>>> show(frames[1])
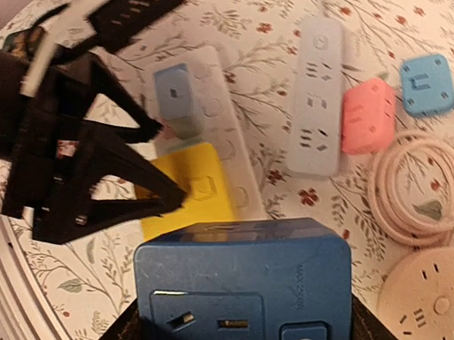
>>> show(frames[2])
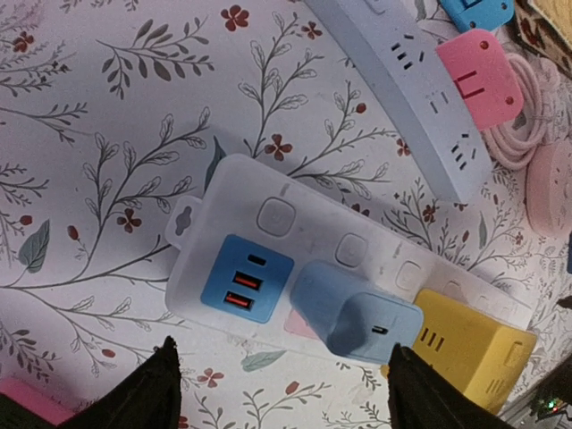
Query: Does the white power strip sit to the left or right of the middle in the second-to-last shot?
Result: right
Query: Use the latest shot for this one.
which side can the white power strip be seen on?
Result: right
